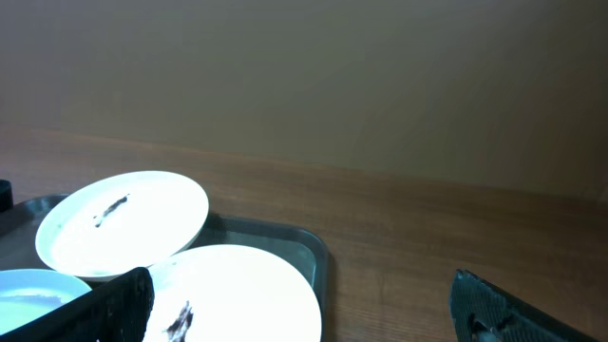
Right now, the wet white plate near x=36, y=290 is thirty-two centimetres from the gripper tips.
